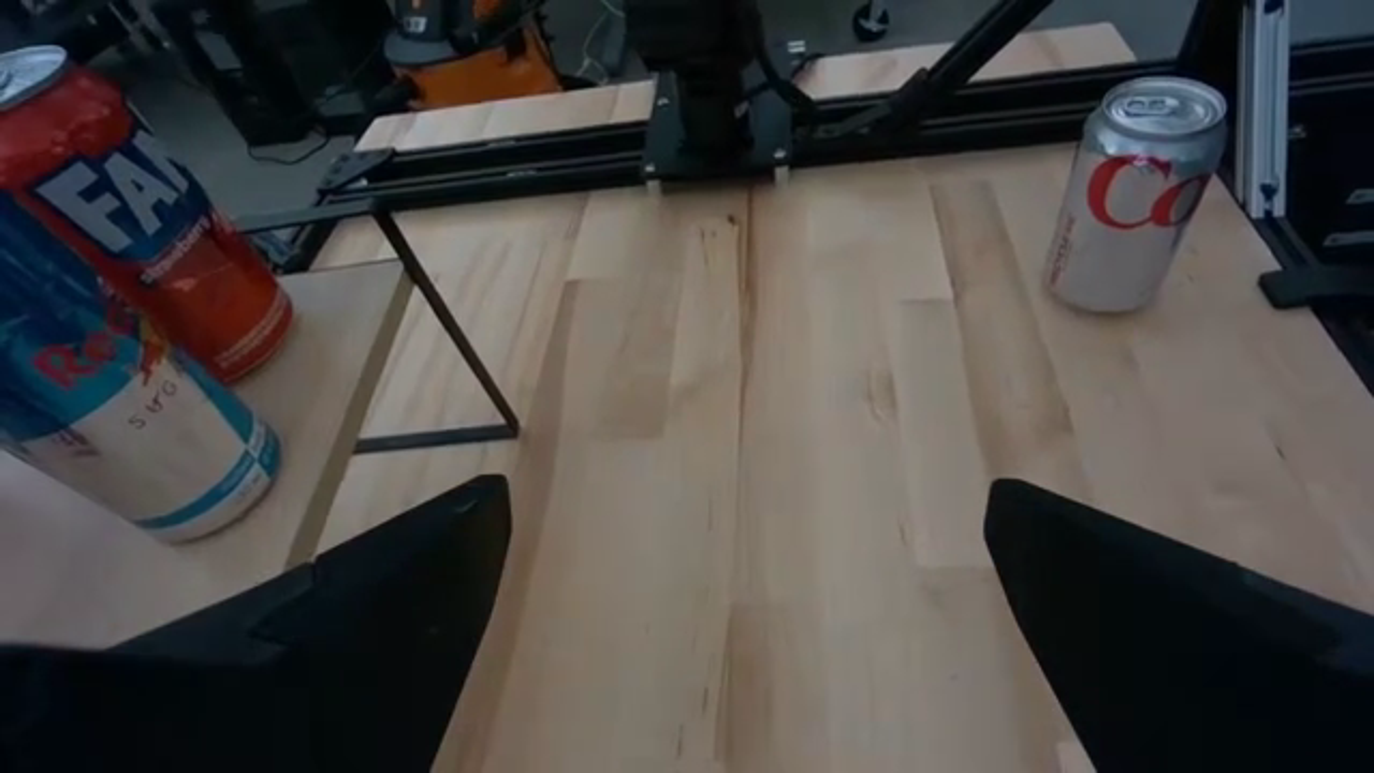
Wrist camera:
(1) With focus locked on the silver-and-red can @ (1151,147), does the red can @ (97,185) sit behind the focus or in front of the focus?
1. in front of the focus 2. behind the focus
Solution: 1
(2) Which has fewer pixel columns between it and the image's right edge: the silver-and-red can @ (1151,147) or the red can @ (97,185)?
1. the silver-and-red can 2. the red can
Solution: 1
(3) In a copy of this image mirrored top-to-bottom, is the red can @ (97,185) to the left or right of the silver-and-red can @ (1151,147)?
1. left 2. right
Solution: 1
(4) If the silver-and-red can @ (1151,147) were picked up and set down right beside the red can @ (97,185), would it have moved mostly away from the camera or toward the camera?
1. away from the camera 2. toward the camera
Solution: 2
